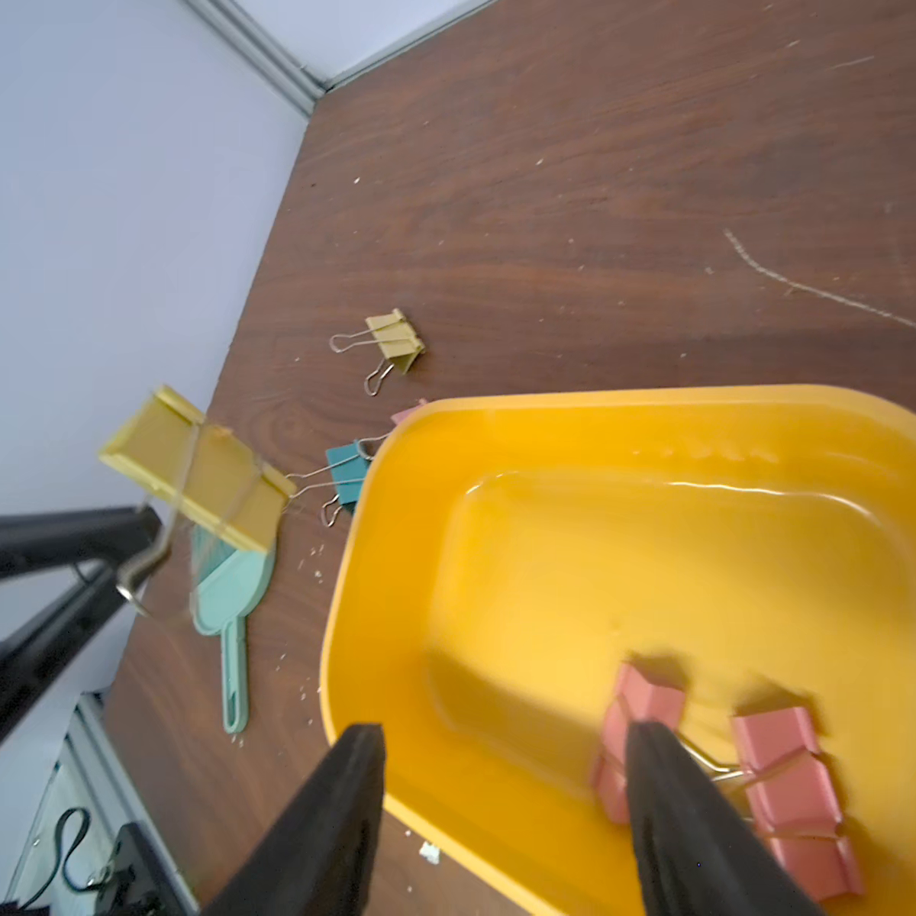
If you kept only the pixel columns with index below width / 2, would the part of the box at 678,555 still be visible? No.
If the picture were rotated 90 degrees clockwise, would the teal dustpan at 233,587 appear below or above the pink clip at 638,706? Above.
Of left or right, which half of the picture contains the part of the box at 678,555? Right.
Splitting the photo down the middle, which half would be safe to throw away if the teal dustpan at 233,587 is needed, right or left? Right.
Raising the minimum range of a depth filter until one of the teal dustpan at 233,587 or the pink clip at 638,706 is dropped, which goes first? The pink clip.
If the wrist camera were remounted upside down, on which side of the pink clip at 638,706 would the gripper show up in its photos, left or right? Right.
